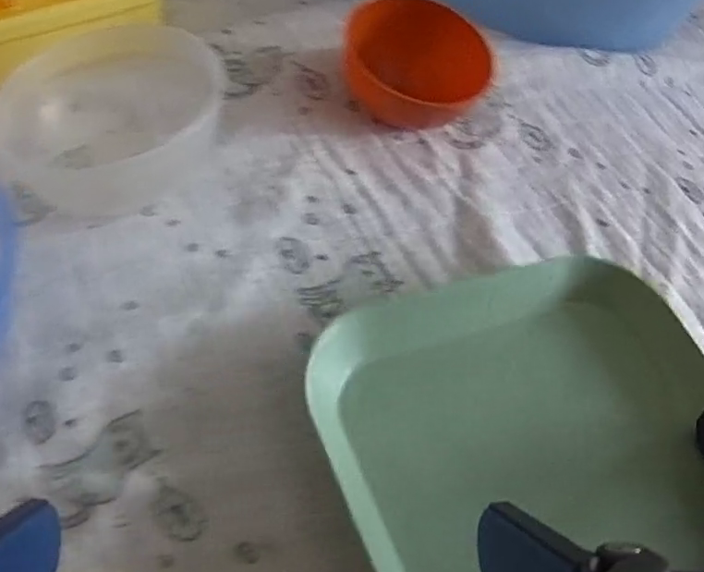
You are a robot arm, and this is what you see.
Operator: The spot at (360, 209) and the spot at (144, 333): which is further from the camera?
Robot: Probably the spot at (360, 209).
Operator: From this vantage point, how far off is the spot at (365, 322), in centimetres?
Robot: Approximately 21.5 cm.
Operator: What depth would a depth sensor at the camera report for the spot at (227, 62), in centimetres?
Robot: 31.0 cm, roughly.
